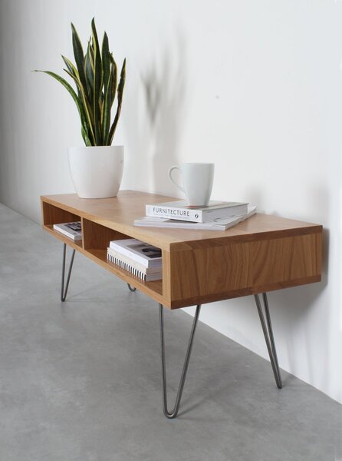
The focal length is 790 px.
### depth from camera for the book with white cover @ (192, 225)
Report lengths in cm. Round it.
176 cm

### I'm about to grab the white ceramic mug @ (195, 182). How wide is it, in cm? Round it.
11 cm

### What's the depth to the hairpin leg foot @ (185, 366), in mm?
1813 mm

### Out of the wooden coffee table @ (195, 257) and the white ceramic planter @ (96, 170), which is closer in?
the wooden coffee table

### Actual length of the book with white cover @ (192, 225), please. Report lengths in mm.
274 mm

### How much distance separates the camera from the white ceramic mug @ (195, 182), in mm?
1859 mm

